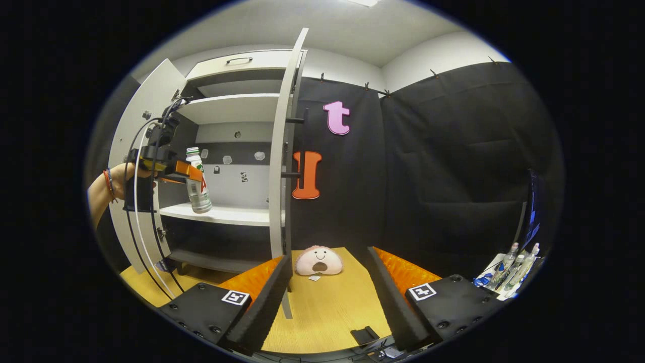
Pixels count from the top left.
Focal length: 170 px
Query: I'd like the distance from the camera to the point at (384, 187). (Unit: centimetres)
Result: 112.6
Query: Work out whether the point at (241, 248) or the point at (331, 157) is the more distant one.
Result: point at (331, 157)
Query: how far away is the point at (366, 126) from the camera in this shot
(Unit: centimetres)
Result: 111.0
Query: Identify the one closer to the camera: the point at (348, 74) or the point at (343, 247).
Result: point at (343, 247)
